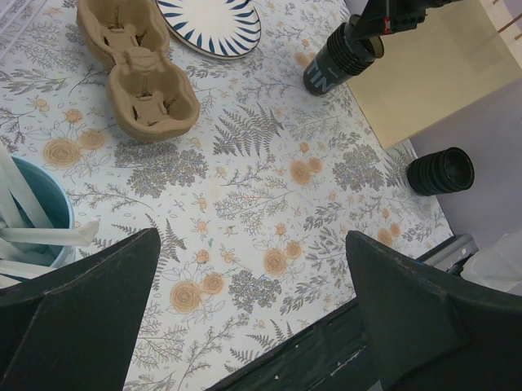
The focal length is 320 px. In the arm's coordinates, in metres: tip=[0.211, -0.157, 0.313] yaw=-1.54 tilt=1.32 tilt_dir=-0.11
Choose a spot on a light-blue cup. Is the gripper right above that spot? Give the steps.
Light-blue cup: pixel (51, 195)
Where the gripper would land: (134, 295)
Offset right in the picture ≈ -0.098 m
Offset up in the picture ≈ 0.062 m
Picture right, in the arm's axes = (cos(yaw), sin(yaw)) = (cos(-1.54), sin(-1.54)) = (0.031, -1.000)
Picture up, in the arm's axes = (-sin(yaw), cos(yaw)) = (1.000, 0.031)
Move = offset right × picture right + offset up × picture up = -0.098 × (0.031, -1.000) + 0.062 × (1.000, 0.031) = (0.059, 0.100) m
Target = tip + move = (0.211, -0.157) + (0.059, 0.100) = (0.270, -0.057) m
Length of the move = √(0.059² + 0.100²) = 0.116 m
Lined up (within 0.02 m)? 0.116 ≥ 0.02, so no
